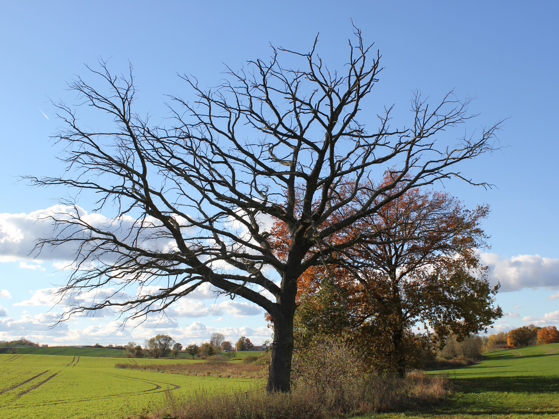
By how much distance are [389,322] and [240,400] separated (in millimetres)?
9517

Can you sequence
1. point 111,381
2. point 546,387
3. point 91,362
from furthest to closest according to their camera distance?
point 91,362 > point 111,381 > point 546,387

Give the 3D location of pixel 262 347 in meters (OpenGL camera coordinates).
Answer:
(-0.80, -6.53, -16.66)

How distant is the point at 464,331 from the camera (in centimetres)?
1803

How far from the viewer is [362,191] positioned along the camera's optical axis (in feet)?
56.7

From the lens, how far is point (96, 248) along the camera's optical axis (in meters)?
11.7

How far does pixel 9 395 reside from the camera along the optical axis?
27.3 meters

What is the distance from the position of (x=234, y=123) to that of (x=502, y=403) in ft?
46.8

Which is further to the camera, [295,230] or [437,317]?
[437,317]

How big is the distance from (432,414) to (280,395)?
4.89 meters

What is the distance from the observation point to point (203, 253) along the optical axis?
12497mm

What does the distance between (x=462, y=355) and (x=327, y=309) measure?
50.0 m

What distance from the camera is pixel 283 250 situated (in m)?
18.8

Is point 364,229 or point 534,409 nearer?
point 534,409

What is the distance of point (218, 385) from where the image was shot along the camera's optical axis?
30511 millimetres

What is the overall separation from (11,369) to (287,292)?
5555 centimetres

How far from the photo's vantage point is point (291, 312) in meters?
12.9

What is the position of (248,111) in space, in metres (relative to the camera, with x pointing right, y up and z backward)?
(-1.14, 3.67, -13.18)

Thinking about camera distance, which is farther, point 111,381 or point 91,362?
point 91,362

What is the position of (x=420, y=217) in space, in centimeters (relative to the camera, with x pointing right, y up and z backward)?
(649, -35, -1601)

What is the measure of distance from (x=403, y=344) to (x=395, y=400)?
5.89 m

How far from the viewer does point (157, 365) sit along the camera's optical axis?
65498mm

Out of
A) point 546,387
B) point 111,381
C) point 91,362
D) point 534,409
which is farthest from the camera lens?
point 91,362
